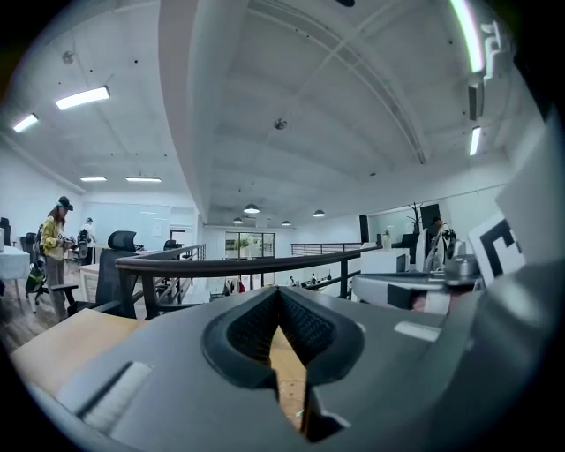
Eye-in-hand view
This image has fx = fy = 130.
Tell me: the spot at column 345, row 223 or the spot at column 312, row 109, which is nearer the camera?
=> the spot at column 312, row 109
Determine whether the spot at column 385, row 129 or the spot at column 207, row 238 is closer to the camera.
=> the spot at column 385, row 129
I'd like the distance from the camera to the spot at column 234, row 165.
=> 13.5 ft
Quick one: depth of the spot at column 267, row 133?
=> 9.6 ft
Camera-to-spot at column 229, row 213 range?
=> 22.0 ft
